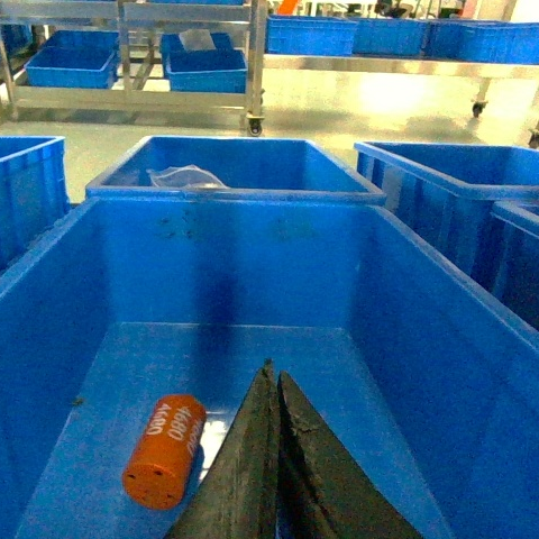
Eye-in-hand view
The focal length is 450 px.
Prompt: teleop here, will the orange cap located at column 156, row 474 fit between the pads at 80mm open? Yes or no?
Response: Yes

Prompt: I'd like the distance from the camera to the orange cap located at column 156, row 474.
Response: 30.0cm

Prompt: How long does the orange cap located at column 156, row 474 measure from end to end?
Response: 8.6cm

